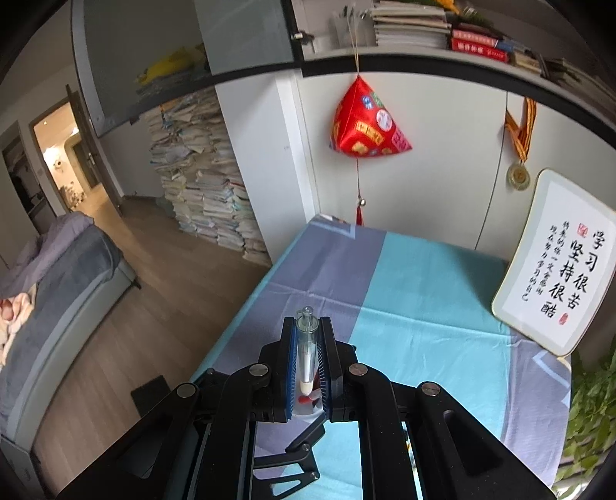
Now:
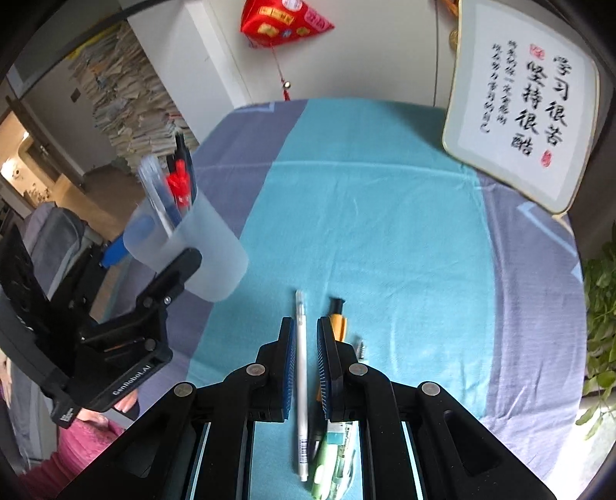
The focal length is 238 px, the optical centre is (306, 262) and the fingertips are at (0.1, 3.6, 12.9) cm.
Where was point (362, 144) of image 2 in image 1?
[432, 300]
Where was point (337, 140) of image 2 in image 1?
[413, 292]
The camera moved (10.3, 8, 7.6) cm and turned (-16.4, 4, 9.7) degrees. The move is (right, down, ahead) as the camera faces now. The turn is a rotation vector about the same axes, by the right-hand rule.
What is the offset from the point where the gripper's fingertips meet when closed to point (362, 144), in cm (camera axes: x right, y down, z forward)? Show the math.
Same point in image 1: (432, 300)
Lens distortion: too large to triangulate
Depth ≈ 26.7 cm
Right of the camera ≈ 7.1 cm
Down from the camera ≈ -14.9 cm
From the fingertips = (right, down, depth) − fingertips = (7.1, -14.9, 26.7) − (0.1, 3.6, 12.9) = (7.0, -18.5, 13.8) cm
Between the fingers? no
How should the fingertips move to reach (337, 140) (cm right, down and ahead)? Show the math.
Same point in image 1: (413, 292)
Lens distortion: too large to triangulate
Depth ≈ 27.9 cm
Right of the camera ≈ 4.1 cm
Down from the camera ≈ -16.0 cm
From the fingertips = (right, down, depth) − fingertips = (4.1, -16.0, 27.9) − (0.1, 3.6, 12.9) = (4.0, -19.6, 15.0) cm
Between the fingers? no
